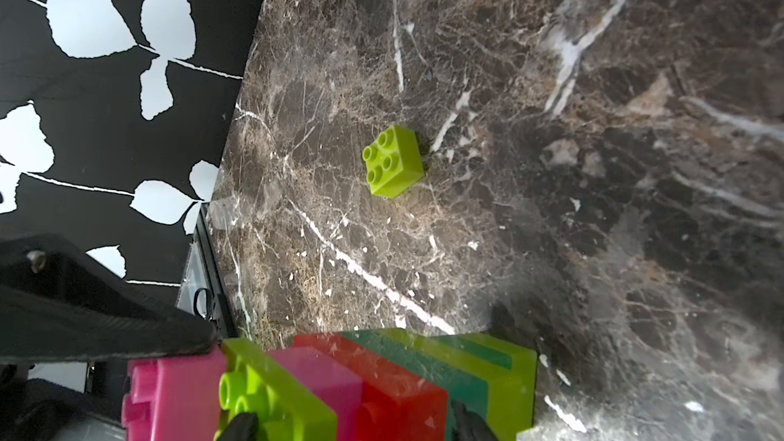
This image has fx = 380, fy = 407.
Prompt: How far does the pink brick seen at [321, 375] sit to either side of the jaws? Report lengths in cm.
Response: 1.0 left

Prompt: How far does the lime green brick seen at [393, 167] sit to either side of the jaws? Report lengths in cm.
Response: 2.3 right

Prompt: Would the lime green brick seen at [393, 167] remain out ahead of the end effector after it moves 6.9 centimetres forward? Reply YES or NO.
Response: YES

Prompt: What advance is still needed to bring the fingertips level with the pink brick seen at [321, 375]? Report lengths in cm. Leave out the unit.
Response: 2.1

